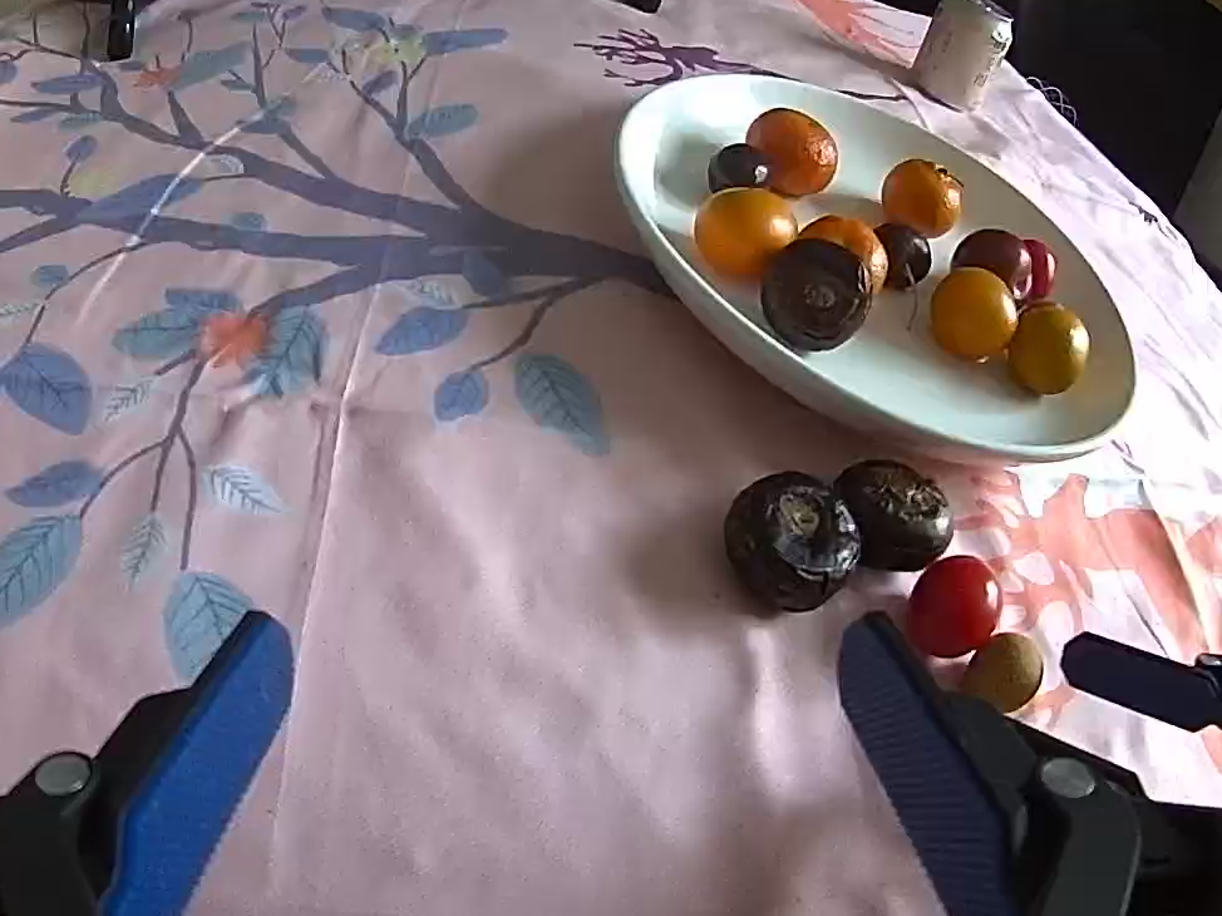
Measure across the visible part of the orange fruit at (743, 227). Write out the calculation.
Real size: about 3.2 cm
Edge pixels: (710, 198), (773, 254)
Apparent size = sqrt((773 - 710)^2 + (254 - 198)^2) = 84 px
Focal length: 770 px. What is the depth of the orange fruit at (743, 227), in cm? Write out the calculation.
Distance = focal length * real size / apparent size = 770 * 3.2 / 84 = 29.3 cm
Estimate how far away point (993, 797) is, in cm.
6.7
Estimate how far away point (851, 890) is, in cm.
15.6
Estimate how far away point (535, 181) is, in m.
0.326
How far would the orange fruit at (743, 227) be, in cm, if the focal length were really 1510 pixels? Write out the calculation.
Distance = focal length * real size / apparent size = 1510 * 3.2 / 84 = 57.5 cm
